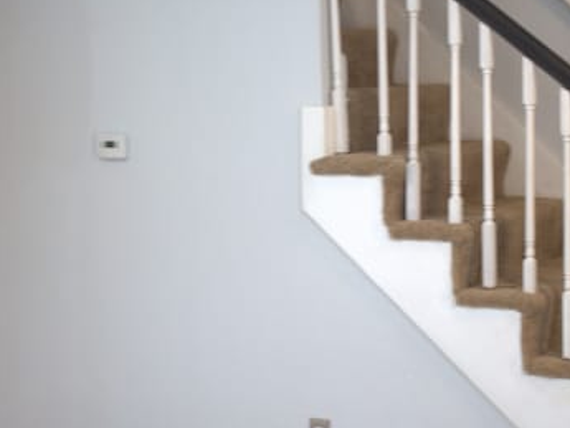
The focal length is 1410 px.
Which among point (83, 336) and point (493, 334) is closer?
point (493, 334)

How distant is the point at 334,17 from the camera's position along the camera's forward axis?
14.2ft

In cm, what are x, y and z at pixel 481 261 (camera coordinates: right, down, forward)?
(60, 15, 428)

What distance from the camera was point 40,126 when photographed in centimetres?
491

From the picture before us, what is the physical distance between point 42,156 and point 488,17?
1709 millimetres

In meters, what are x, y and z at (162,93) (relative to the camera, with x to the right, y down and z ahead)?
(-0.40, -0.40, 4.66)

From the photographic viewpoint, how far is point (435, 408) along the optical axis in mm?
4272

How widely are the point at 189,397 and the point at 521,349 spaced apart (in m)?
1.20

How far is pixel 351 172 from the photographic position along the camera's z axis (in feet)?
14.1

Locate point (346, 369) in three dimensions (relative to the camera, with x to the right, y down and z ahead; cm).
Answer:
(19, 49, 442)

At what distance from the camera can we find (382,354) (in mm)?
4347

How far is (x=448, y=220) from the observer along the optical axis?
4.18 meters

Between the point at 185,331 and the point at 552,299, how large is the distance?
4.11 feet

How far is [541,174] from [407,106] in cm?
56

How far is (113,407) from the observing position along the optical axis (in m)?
4.84

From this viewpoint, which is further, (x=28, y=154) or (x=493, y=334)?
(x=28, y=154)

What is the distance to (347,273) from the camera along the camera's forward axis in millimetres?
4378

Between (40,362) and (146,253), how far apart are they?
1.95ft

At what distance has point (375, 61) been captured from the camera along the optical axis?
4.89 metres

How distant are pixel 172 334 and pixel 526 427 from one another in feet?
4.13
